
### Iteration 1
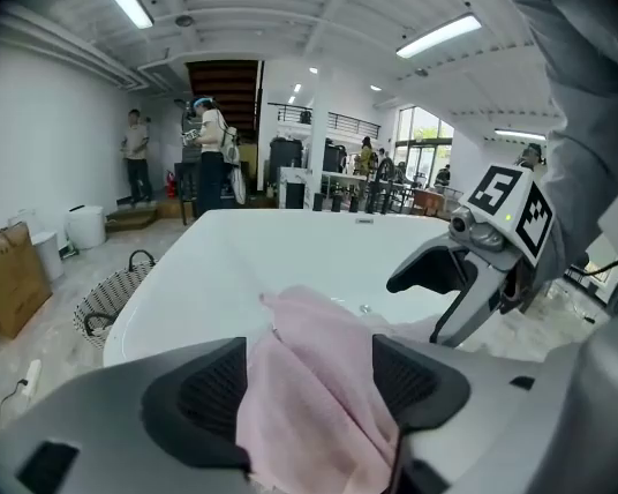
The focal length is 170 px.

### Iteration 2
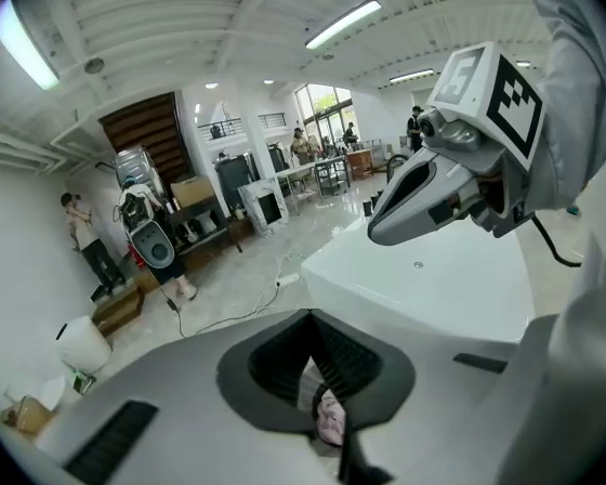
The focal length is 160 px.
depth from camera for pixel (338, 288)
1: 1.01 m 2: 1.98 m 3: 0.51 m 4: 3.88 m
3: 0.51 m
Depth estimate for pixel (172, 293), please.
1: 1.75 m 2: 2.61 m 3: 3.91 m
1: 1.75 m
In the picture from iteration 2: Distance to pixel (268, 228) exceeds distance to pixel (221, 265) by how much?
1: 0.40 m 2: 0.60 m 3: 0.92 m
1: 0.40 m
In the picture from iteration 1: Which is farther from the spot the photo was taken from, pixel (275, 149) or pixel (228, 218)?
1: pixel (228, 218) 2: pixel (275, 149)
2: pixel (275, 149)
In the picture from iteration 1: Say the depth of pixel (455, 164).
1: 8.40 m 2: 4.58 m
2: 4.58 m
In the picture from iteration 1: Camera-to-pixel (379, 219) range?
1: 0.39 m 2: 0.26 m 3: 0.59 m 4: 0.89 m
4: 0.89 m
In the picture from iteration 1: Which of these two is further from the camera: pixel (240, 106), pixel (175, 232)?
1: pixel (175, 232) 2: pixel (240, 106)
2: pixel (240, 106)
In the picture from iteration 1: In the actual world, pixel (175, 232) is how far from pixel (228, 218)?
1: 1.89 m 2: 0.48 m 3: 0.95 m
1: 1.89 m
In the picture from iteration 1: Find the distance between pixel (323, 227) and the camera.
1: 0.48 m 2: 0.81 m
2: 0.81 m
